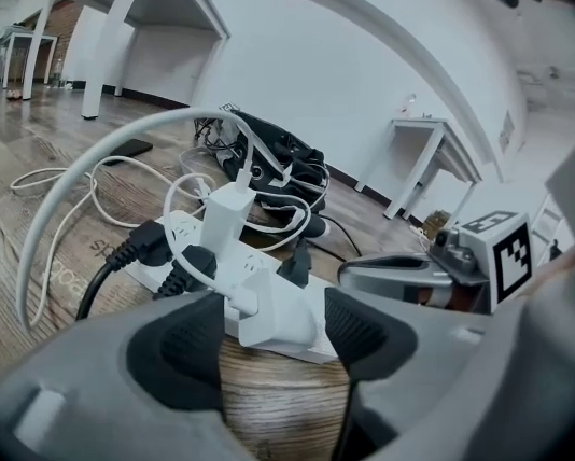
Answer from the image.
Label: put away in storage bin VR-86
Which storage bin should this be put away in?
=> Bin VR-86
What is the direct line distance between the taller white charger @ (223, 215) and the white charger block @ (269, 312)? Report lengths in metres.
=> ~0.08 metres
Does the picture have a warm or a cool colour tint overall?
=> A cool, bluish tint
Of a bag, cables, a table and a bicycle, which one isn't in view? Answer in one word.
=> Bicycle
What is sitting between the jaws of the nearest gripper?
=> A white charger plug
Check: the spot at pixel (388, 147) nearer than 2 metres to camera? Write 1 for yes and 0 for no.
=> 1
